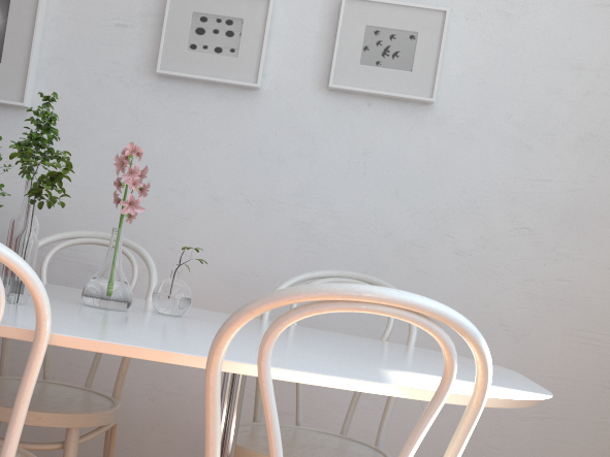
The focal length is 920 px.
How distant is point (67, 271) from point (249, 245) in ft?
1.84

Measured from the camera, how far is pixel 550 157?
2.72m

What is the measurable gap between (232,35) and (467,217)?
872 millimetres

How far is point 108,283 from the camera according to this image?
1.83 meters

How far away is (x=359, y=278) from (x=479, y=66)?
789mm

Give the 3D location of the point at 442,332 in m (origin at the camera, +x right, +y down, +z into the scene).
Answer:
(0.18, 0.14, 1.20)

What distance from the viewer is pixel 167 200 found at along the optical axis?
2.74 metres

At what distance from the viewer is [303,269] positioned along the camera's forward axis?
2.73 meters

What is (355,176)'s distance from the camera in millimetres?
2734

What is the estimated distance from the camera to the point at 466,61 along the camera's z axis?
108 inches

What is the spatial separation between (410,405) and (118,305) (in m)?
1.18

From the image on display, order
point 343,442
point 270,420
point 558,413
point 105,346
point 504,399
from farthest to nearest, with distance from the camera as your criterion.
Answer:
point 558,413 > point 343,442 > point 504,399 > point 105,346 > point 270,420

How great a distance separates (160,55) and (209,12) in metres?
0.19

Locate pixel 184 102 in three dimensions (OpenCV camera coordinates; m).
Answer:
(-0.36, -0.38, 2.75)

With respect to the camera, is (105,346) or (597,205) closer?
(105,346)

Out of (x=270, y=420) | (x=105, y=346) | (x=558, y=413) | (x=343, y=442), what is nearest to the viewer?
(x=270, y=420)

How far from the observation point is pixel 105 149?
2.75 m

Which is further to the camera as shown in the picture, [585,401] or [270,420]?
[585,401]

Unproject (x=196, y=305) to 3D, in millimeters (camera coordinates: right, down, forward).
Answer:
(-326, 233, 2731)

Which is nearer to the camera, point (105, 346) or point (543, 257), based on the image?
point (105, 346)

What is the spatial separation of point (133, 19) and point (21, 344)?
3.43 ft

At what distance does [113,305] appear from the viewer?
182 centimetres

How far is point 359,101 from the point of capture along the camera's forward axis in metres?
2.74
